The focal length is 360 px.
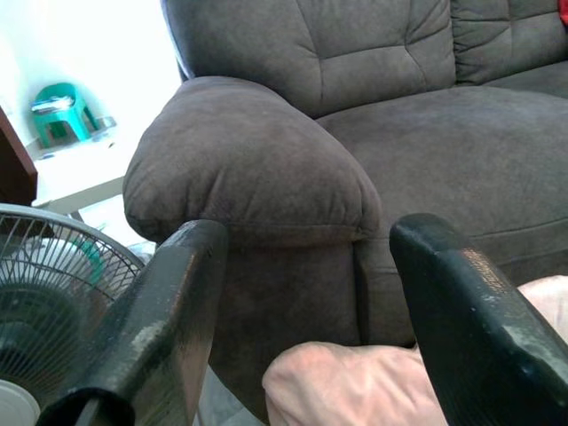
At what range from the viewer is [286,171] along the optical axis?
1.105ft

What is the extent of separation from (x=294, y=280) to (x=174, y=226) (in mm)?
163

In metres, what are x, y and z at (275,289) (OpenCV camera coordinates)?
(-0.012, 0.095, 0.423)

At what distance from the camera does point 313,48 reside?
2.656 feet

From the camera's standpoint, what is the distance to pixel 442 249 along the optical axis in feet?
0.255

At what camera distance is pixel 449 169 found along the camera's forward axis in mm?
490

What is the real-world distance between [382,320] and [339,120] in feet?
1.480

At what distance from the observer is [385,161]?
1.748 ft

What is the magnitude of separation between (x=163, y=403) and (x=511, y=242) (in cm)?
49.2

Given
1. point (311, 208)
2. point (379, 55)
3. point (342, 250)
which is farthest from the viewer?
point (379, 55)

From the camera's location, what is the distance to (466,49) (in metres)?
0.905

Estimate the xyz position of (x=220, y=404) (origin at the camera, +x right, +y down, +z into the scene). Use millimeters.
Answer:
(-130, 391, 716)

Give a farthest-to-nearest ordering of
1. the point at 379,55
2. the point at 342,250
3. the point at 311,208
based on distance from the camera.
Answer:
the point at 379,55
the point at 342,250
the point at 311,208

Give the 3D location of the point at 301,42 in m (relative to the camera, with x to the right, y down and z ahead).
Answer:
(0.035, -0.369, 0.799)

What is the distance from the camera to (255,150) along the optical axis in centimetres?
33.8

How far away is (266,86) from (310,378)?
2.018 feet

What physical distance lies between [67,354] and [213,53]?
2.076 feet

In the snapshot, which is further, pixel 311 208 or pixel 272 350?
pixel 272 350

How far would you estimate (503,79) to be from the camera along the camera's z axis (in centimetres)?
89.7

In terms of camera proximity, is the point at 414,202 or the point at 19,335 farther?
the point at 414,202

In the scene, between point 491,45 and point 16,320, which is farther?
point 491,45

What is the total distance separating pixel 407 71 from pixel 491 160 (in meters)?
0.449

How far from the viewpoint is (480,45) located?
903 mm
